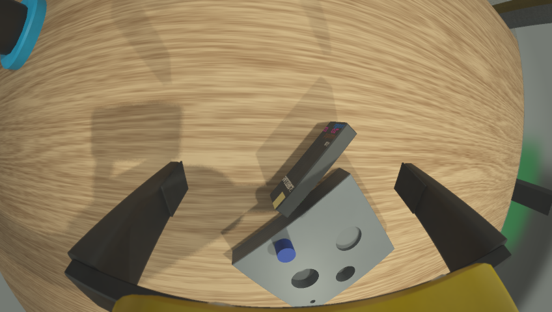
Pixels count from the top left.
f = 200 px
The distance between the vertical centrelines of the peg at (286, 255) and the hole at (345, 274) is 71 millimeters.
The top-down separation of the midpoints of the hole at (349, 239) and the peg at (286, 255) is 52 millimeters.
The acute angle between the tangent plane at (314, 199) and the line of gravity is 0°.
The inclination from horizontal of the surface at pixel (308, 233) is 0°.
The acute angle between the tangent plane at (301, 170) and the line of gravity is 0°.
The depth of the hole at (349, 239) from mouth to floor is 3 millimeters.
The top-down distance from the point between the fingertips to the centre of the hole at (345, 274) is 120 millimeters.
